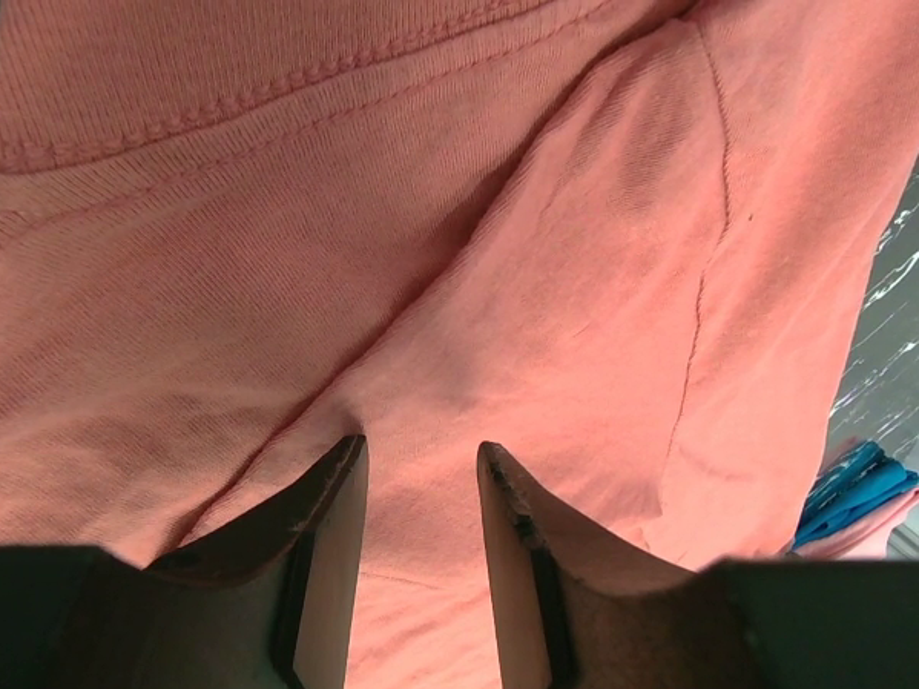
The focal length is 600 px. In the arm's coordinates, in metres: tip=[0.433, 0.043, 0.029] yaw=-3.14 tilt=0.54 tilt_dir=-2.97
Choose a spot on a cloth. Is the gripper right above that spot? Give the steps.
Cloth: pixel (249, 230)
Going straight down, the gripper lands at: (409, 433)
Error right in the picture ~ -0.028 m
Error up in the picture ~ 0.065 m
Picture right, in the arm's axes = (cos(yaw), sin(yaw)) = (cos(-3.14), sin(-3.14)) = (-1.000, -0.002)
Picture up, in the arm's axes = (-sin(yaw), cos(yaw)) = (0.002, -1.000)
Move = error right * picture right + error up * picture up = -0.028 * (-1.000, -0.002) + 0.065 * (0.002, -1.000) = (0.028, -0.065) m
Goal = tip + move = (0.433, 0.043) + (0.028, -0.065) = (0.461, -0.022) m
Distance to move = sqrt(0.028**2 + (-0.065)**2) = 0.071 m
Lined up (within 0.02 m)? 0.071 >= 0.02, so no
